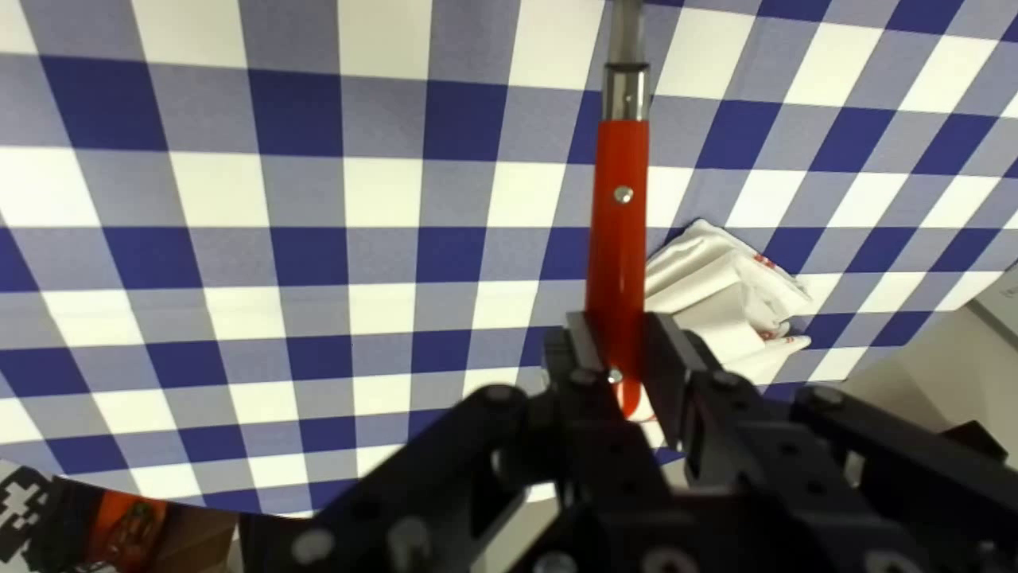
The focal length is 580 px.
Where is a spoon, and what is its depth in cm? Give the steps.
Location: (618, 239)
Edge pixels: (592, 205), (647, 208)
Apparent size = √((647 - 592)² + (208 - 205)²) = 55 px
Actual size ≈ 1.5 cm
Depth = focal length × actual size / apparent size = 580 × 1.5 / 55 = 15.8 cm
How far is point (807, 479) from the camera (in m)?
0.09
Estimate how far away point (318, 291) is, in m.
0.36
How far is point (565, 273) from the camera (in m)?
0.39
